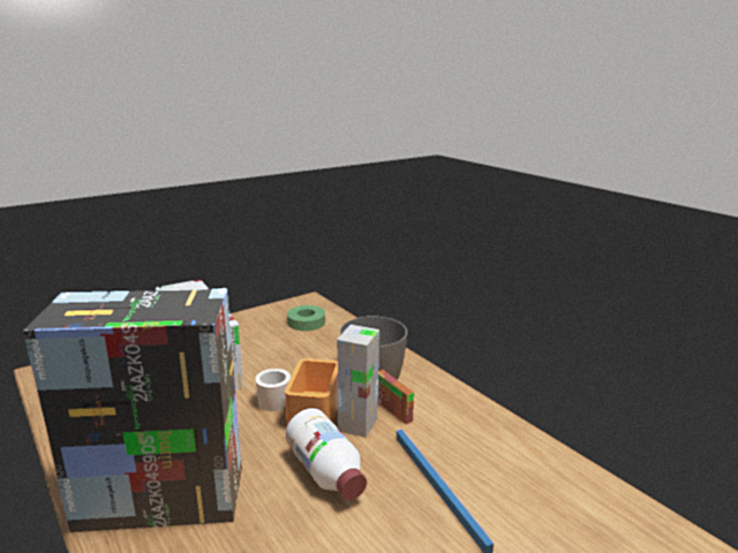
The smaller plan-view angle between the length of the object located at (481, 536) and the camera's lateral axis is 66 degrees.
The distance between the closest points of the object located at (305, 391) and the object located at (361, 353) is 10 millimeters.
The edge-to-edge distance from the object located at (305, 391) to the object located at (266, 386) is 8 millimeters.
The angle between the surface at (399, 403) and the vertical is 0 degrees.
